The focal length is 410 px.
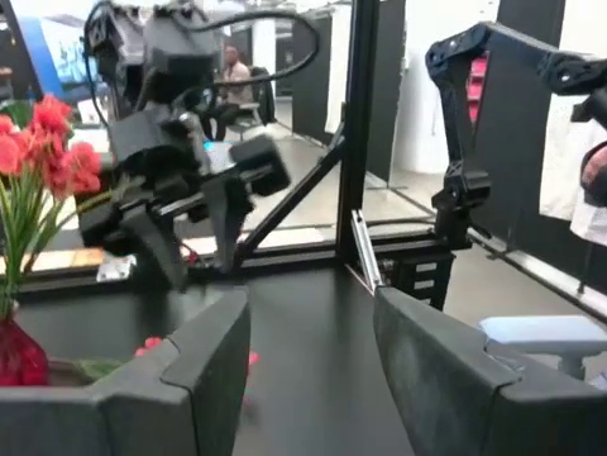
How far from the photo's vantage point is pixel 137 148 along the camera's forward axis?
0.30 meters

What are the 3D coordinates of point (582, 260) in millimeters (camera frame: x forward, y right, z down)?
(2282, 1498, 174)

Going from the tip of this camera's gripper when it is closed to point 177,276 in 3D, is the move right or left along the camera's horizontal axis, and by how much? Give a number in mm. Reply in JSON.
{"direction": "left", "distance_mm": 109}

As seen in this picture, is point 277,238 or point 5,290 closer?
point 5,290

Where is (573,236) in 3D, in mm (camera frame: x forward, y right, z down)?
(2286, 1453, 45)

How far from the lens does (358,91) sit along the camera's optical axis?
2.185 feet

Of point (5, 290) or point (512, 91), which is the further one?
point (512, 91)

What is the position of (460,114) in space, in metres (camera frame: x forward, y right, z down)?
(0.734, 0.274, -0.198)

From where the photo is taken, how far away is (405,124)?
151.91 inches

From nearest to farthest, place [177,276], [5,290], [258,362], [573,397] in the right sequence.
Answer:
[573,397]
[177,276]
[5,290]
[258,362]

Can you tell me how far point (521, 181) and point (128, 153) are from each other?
8.651 ft

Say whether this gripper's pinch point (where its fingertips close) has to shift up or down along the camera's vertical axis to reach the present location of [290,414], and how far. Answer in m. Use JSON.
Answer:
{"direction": "down", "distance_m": 0.182}

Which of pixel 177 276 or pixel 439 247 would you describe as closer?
pixel 177 276

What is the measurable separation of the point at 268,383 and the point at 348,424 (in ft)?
0.34

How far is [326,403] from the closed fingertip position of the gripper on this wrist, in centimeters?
39.1

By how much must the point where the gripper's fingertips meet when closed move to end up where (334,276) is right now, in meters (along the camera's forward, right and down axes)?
(0.621, 0.050, 0.066)

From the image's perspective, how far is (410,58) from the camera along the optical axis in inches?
143.21

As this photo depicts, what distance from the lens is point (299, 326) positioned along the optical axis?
0.59 metres

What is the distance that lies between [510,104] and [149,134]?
257.2 centimetres

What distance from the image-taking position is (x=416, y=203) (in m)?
3.68

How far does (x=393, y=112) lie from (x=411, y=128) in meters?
0.23

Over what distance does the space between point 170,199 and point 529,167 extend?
253.3 centimetres

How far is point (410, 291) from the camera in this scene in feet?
2.77

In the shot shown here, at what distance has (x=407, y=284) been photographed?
0.83 metres

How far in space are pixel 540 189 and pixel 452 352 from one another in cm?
262.4

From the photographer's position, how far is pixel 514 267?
2666 mm

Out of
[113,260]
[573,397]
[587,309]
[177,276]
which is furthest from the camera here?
[587,309]
